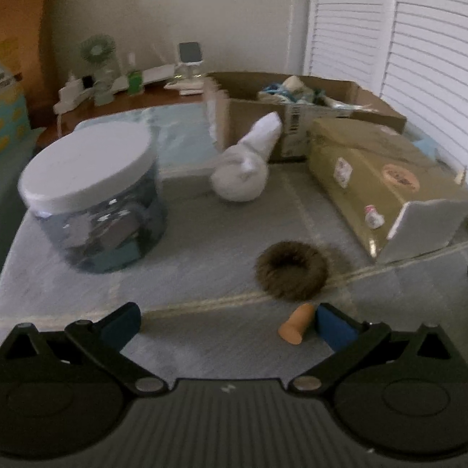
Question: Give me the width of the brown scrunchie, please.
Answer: Approximately 45 mm

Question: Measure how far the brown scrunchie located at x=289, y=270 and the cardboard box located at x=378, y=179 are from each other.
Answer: Approximately 86 mm

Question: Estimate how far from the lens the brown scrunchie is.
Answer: Approximately 172 mm

